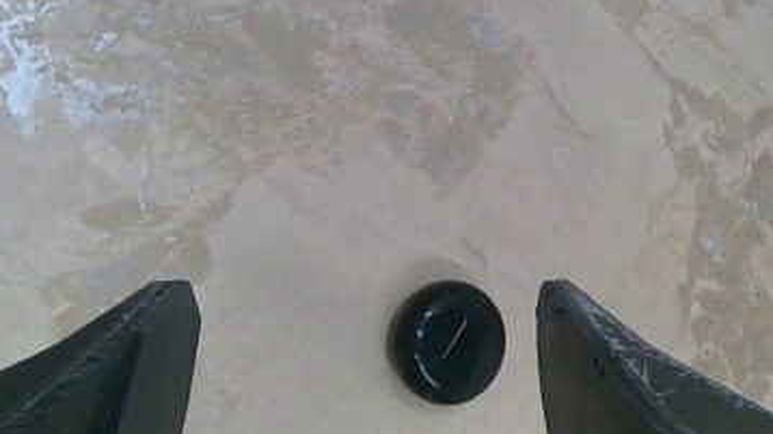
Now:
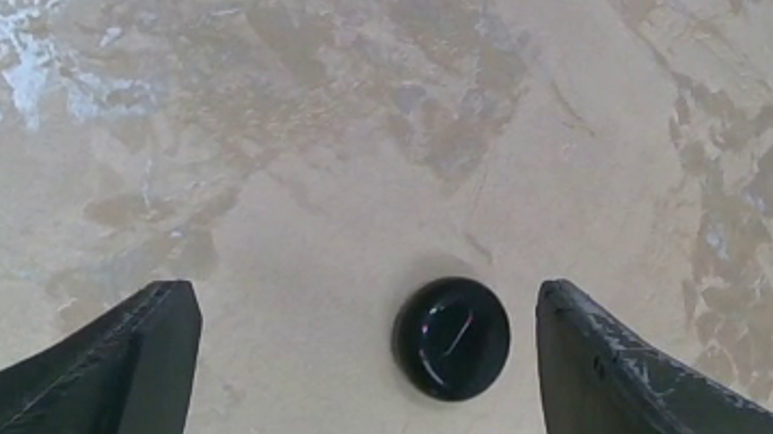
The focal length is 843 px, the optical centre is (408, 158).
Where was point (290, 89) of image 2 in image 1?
[285, 94]
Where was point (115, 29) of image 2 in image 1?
[110, 34]
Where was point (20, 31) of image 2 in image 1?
[15, 36]
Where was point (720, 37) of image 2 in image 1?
[713, 41]
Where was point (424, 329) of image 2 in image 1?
[419, 333]
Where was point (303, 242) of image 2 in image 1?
[298, 247]
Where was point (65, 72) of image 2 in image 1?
[60, 77]
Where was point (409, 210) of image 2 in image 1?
[404, 214]
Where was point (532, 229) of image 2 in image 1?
[527, 233]
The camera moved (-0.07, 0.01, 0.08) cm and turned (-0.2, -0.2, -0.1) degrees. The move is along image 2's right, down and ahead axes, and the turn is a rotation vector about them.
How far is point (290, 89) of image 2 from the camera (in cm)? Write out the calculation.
Match in image 1: (285, 94)
Lens distortion: small
With the camera's turn undone = (285, 94) rotated by (0.2, 0.2, 0.1) degrees = (288, 91)
Parallax in x = 288 - 290 = -2 px, too small to triangulate
Depth by eye ~ 32.1 cm
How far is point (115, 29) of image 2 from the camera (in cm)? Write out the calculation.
Match in image 1: (110, 34)
Lens distortion: small
With the camera's turn undone = (110, 34) rotated by (0.2, 0.2, 0.1) degrees = (113, 31)
Parallax in x = 113 - 115 = -2 px, too small to triangulate
Depth by eye ~ 29.2 cm
